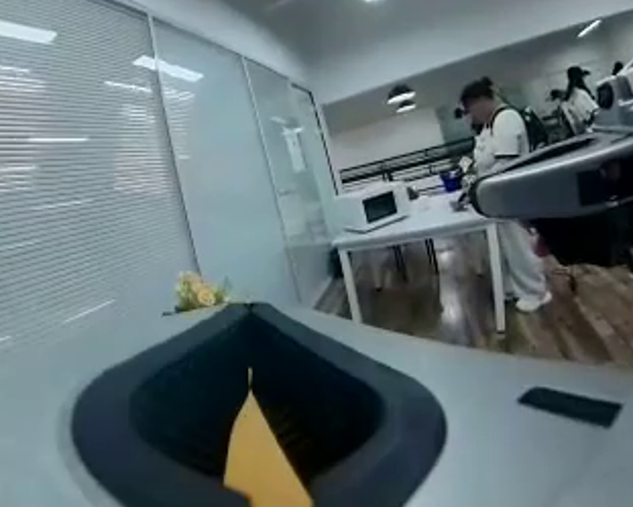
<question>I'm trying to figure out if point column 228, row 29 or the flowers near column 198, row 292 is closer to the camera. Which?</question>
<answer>The flowers near column 198, row 292.</answer>
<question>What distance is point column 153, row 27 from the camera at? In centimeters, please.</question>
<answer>122.6 cm.</answer>
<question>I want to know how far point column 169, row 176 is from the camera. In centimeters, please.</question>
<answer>139.3 cm.</answer>
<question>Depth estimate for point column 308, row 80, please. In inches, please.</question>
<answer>148.3 in.</answer>
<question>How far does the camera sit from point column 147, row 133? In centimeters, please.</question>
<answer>124.8 cm.</answer>
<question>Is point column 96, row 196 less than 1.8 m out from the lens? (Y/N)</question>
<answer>Y.</answer>
